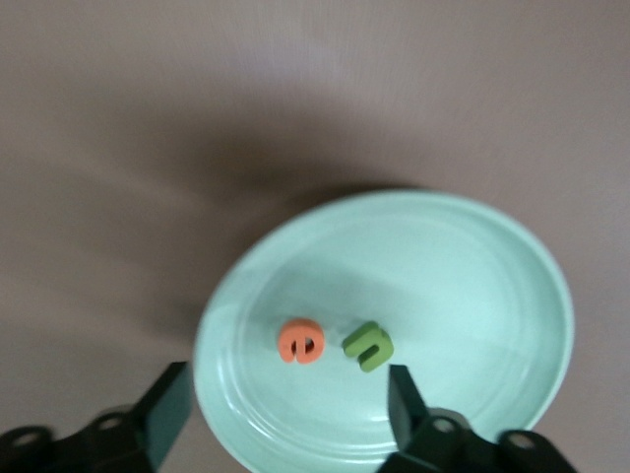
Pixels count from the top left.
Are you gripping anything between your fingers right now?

No, your gripper's fingers are open and nothing is held between them.

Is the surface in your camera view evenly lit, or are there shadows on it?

There are shadows on it, including a dark, soft-edged one.

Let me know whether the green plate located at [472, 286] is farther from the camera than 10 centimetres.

yes

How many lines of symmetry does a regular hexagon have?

A regular hexagon has six lines of symmetry.

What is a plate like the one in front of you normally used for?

It is normally used for serving or holding food.

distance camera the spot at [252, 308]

Depth: 19.8 centimetres.

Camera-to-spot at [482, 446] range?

10.5 centimetres from the camera.

